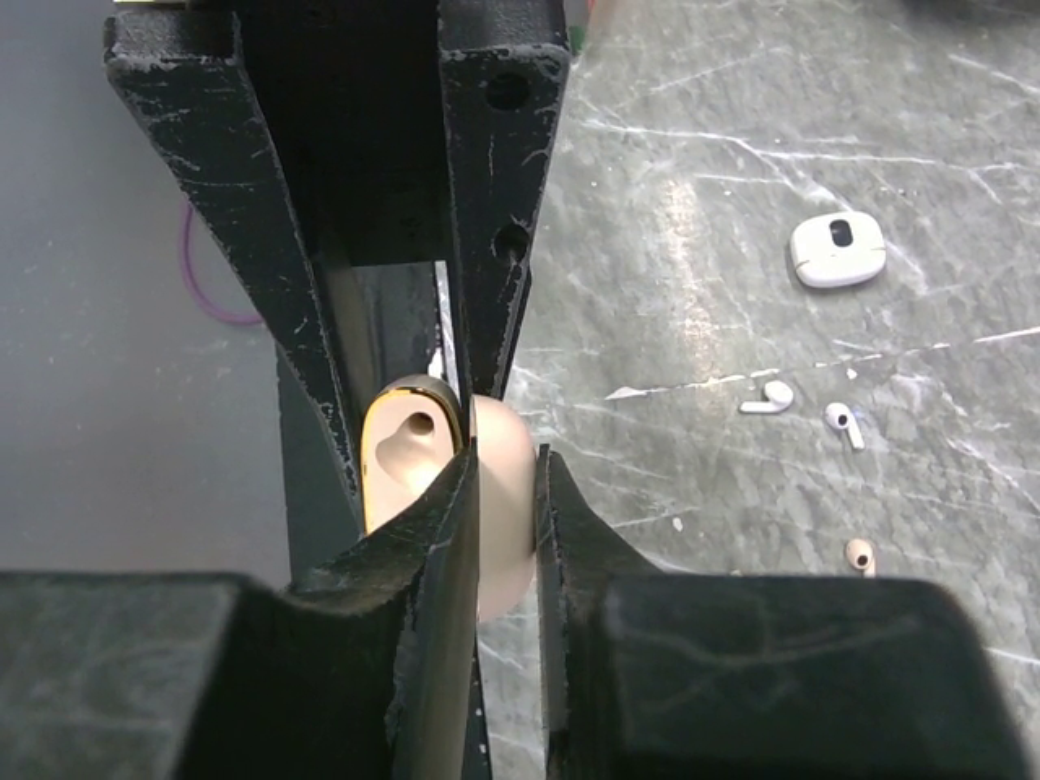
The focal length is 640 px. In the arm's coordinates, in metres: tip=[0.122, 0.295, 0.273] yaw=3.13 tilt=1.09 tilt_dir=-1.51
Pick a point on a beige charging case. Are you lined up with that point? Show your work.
Beige charging case: pixel (413, 431)
Spot straight below the gripper: (508, 466)
Gap right in the image ≈ -0.023 m
Gap up in the image ≈ 0.008 m
Image right, in the arm's axes = (cos(yaw), sin(yaw)) = (cos(3.13), sin(3.13)) = (-1.000, 0.012)
Image up, in the arm's axes = (-sin(yaw), cos(yaw)) = (-0.012, -1.000)
Move = gap right × image right + gap up × image up = -0.023 × (-1.000, 0.012) + 0.008 × (-0.012, -1.000) = (0.023, -0.008) m
Target = tip + move = (0.122, 0.295) + (0.023, -0.008) = (0.145, 0.287) m
Length of the move = √(0.023² + (-0.008)²) = 0.024 m
Lined up (within 0.02 m)? 0.024 ≥ 0.02, so no
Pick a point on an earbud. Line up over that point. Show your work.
Earbud: pixel (777, 394)
Spot straight below the gripper: (508, 466)
Gap right in the image ≈ 0.116 m
Gap up in the image ≈ 0.064 m
Image right, in the arm's axes = (cos(yaw), sin(yaw)) = (cos(3.13), sin(3.13)) = (-1.000, 0.012)
Image up, in the arm's axes = (-sin(yaw), cos(yaw)) = (-0.012, -1.000)
Move = gap right × image right + gap up × image up = 0.116 × (-1.000, 0.012) + 0.064 × (-0.012, -1.000) = (-0.117, -0.063) m
Target = tip + move = (0.122, 0.295) + (-0.117, -0.063) = (0.005, 0.232) m
Length of the move = √((-0.117)² + (-0.063)²) = 0.133 m
Lined up before the move (within 0.02 m)? 0.133 ≥ 0.02, so no
